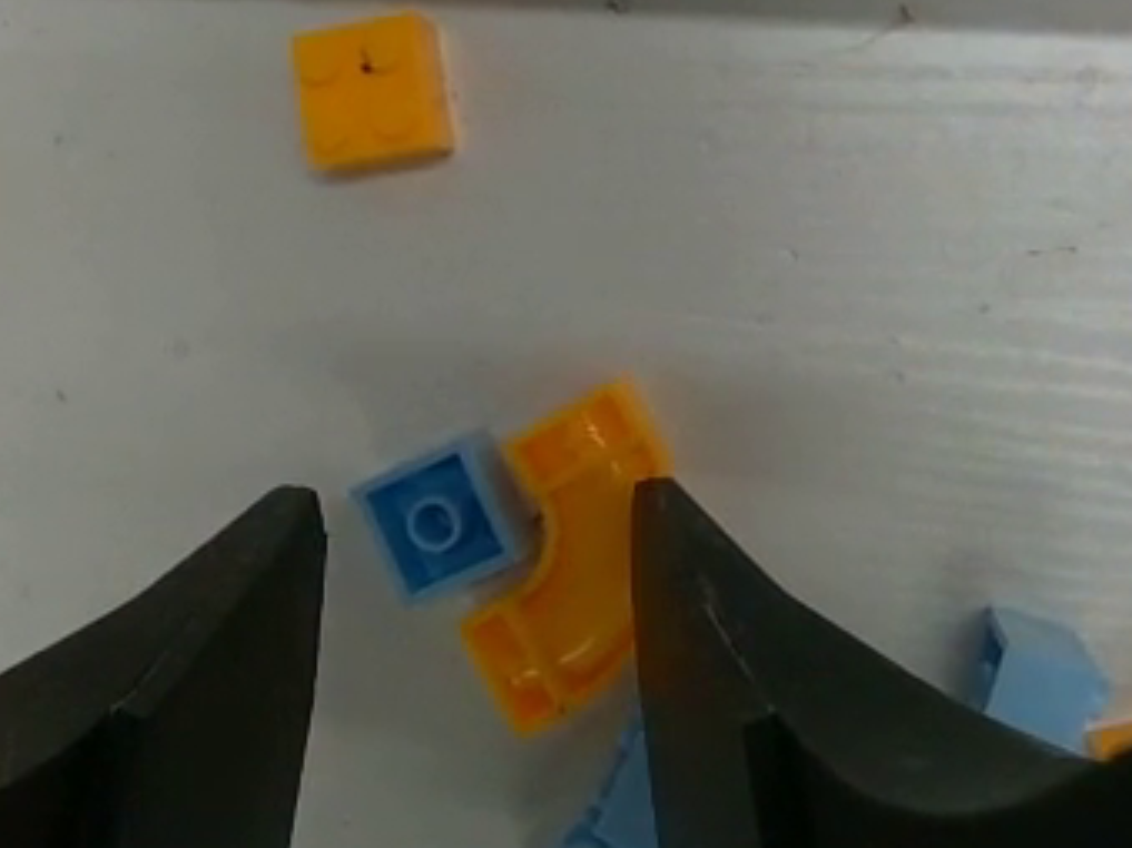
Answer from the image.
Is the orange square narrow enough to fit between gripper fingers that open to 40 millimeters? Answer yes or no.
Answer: Yes.
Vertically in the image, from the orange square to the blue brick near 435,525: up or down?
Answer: Down.
